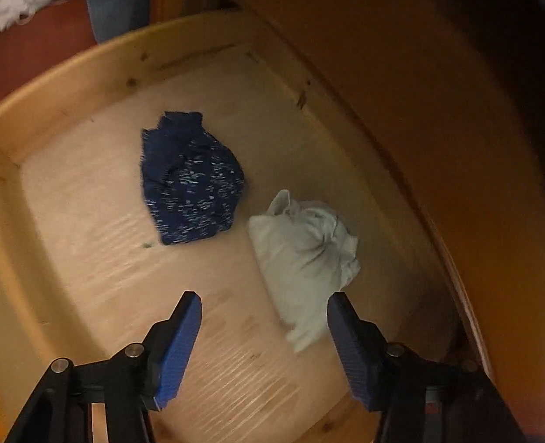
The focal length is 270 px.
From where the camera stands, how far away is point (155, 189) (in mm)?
177

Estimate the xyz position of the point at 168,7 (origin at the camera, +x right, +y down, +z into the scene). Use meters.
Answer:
(-0.084, -0.180, 0.159)

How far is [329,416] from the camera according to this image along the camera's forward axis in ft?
0.634

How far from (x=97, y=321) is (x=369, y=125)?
213mm

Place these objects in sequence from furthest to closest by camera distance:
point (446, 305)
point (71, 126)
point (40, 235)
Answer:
point (446, 305), point (71, 126), point (40, 235)

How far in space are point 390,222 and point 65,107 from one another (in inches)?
12.74

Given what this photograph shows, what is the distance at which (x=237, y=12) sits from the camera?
7.57 inches

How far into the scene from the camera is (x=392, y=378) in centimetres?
6.5

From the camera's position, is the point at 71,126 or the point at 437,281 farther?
the point at 437,281

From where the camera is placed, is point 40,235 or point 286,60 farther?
point 286,60

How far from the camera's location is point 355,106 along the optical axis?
100mm

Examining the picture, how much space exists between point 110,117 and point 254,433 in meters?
0.303

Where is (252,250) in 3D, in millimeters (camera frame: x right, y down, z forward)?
(-16, 23, 216)

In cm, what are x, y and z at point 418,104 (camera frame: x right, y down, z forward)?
(5.1, -4.1, 7.8)

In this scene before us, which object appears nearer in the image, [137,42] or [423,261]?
[137,42]

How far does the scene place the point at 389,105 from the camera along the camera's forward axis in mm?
88

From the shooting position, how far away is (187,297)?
0.105 meters

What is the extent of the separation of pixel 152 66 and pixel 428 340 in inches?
13.84

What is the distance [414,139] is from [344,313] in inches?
2.81

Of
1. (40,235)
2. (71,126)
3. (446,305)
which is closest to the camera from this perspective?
(40,235)

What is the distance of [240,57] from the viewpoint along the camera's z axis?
25.8 cm

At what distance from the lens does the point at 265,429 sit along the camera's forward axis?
0.589 ft

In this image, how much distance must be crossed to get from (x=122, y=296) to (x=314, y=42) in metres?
0.200
